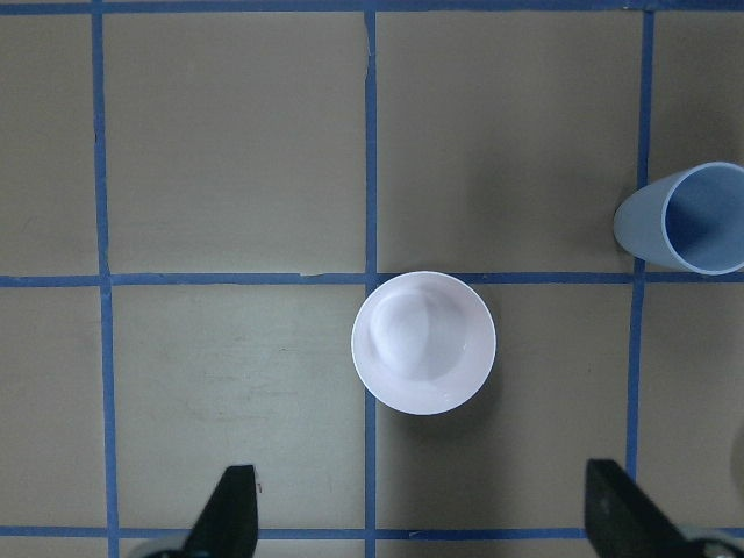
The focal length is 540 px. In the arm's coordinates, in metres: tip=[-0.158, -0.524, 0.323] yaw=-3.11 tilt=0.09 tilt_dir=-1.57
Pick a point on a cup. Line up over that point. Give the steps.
Cup: at (680, 223)
Going straight down, the gripper lands at: (391, 336)
Gap right in the image ~ 0.251 m
Gap up in the image ~ 0.096 m
Image right, in the arm's axes = (cos(yaw), sin(yaw)) = (cos(-3.11), sin(-3.11)) = (-1.000, -0.032)
Image up, in the arm's axes = (-sin(yaw), cos(yaw)) = (0.032, -1.000)
Move = gap right * image right + gap up * image up = 0.251 * (-1.000, -0.032) + 0.096 * (0.032, -1.000) = (-0.248, -0.104) m
Goal = tip + move = (-0.158, -0.524) + (-0.248, -0.104) = (-0.406, -0.628) m
Length of the move = sqrt((-0.248)**2 + (-0.104)**2) = 0.269 m
Lined up already (within 0.02 m)? 0.269 >= 0.02, so no
